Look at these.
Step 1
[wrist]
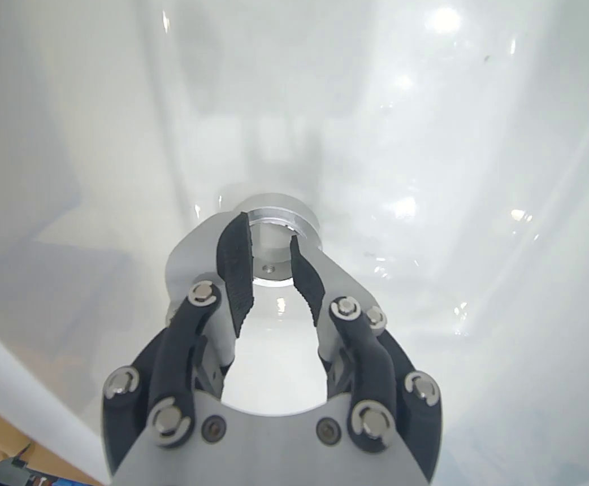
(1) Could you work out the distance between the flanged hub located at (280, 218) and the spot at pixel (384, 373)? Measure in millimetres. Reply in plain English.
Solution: The estimated distance from the spot at pixel (384, 373) to the flanged hub located at (280, 218) is 76 millimeters.
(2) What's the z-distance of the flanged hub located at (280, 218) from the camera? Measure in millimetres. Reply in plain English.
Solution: Along the camera's viewing axis, the flanged hub located at (280, 218) is 125 millimeters out.
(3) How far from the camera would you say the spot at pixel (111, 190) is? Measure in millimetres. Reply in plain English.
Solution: The z-distance from the camera to the spot at pixel (111, 190) is 125 millimeters.
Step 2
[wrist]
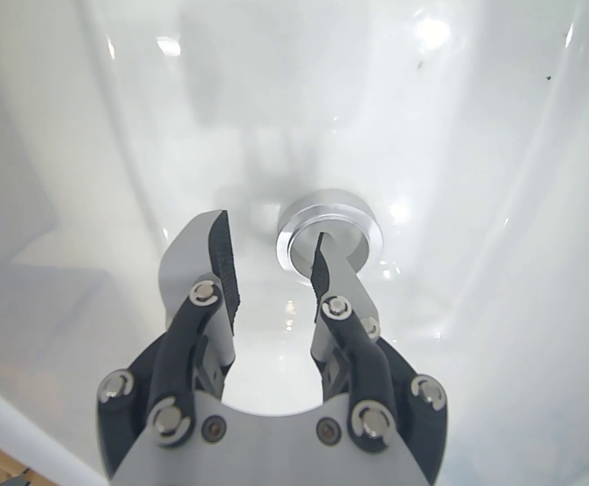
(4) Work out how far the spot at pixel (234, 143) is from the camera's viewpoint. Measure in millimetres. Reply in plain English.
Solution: Measured from the camera, the spot at pixel (234, 143) is 112 millimeters away.
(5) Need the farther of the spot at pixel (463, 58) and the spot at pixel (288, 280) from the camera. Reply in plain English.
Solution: Out of the spot at pixel (463, 58) and the spot at pixel (288, 280), the one further from the camera is the spot at pixel (288, 280).
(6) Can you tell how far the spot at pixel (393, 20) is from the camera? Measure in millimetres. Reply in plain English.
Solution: The camera is separated from the spot at pixel (393, 20) by 90 millimeters.
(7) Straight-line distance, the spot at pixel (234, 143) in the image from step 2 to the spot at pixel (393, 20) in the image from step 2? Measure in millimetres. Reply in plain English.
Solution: The distance from the spot at pixel (234, 143) in the image from step 2 to the spot at pixel (393, 20) in the image from step 2 is 72 millimeters.
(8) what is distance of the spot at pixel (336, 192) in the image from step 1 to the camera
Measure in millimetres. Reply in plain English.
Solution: The spot at pixel (336, 192) in the image from step 1 is at a depth of 125 millimeters.
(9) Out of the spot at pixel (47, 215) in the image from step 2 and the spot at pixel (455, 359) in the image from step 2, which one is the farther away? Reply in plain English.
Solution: Comparing the spot at pixel (455, 359) in the image from step 2 and the spot at pixel (47, 215) in the image from step 2, the more distant object is the spot at pixel (455, 359) in the image from step 2.
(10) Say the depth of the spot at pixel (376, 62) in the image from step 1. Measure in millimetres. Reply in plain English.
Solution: The spot at pixel (376, 62) in the image from step 1 lies at roughly 95 millimeters from the camera.
